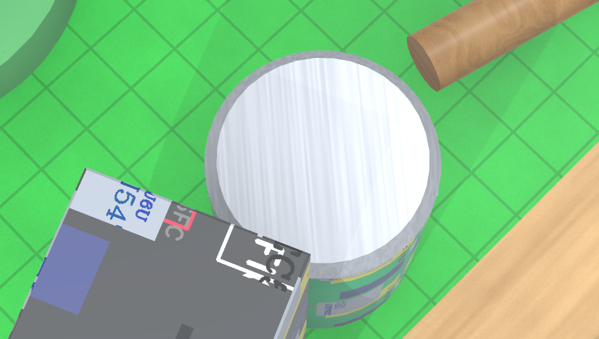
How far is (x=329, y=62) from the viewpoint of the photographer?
428mm

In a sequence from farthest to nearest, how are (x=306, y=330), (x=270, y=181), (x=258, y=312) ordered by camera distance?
(x=306, y=330)
(x=270, y=181)
(x=258, y=312)

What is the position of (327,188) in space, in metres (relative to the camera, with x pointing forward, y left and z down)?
(0.418, -0.009, 0.006)

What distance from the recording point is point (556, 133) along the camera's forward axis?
0.538 meters

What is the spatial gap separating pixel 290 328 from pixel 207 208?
5.26 inches

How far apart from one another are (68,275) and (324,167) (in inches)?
3.67

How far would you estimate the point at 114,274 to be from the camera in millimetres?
365

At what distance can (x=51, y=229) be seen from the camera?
526 mm

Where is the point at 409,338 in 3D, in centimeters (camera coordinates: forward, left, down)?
(51.6, -4.2, 6.4)

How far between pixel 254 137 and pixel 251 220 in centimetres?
2.7

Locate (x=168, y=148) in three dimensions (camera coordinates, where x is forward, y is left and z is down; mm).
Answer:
(535, 52, -8)

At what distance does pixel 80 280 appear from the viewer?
365 mm

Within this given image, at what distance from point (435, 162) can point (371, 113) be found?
0.082ft

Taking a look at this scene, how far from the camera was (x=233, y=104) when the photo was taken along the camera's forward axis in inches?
16.73

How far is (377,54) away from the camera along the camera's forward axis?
546mm

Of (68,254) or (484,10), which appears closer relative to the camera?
(68,254)

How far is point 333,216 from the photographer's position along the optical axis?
41.5 centimetres

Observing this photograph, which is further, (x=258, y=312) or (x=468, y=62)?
(x=468, y=62)

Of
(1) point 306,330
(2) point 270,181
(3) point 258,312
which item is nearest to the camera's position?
(3) point 258,312

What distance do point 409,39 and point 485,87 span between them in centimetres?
3.8

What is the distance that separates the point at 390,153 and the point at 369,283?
4.6cm

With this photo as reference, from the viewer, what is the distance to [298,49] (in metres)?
0.547
